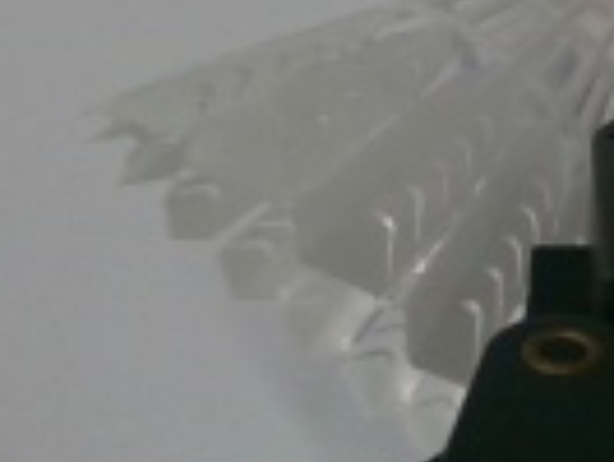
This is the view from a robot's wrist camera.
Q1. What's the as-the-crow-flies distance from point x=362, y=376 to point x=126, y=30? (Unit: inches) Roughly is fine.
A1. 4 inches

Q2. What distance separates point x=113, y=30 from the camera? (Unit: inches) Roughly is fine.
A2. 8 inches

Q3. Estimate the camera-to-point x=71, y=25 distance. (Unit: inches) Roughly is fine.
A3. 9 inches

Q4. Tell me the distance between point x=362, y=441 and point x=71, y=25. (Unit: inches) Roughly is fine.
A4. 5 inches

